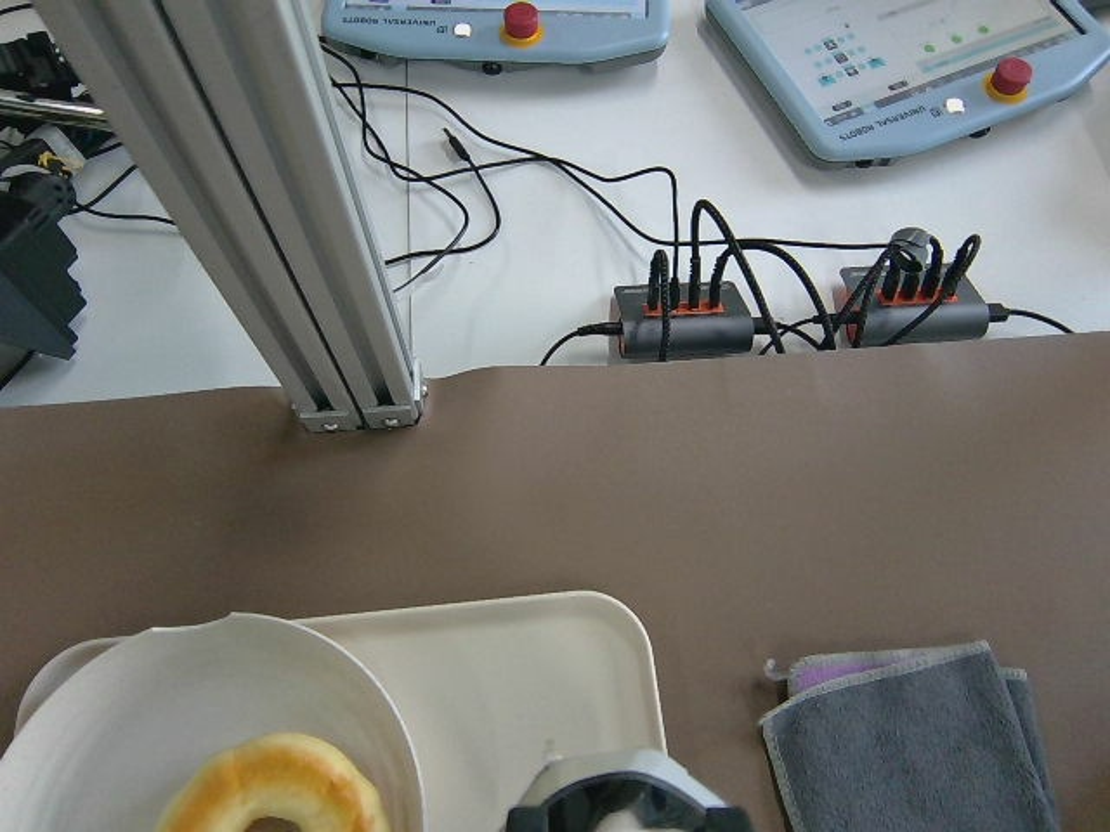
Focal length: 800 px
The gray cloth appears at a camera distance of 15.3 inches.
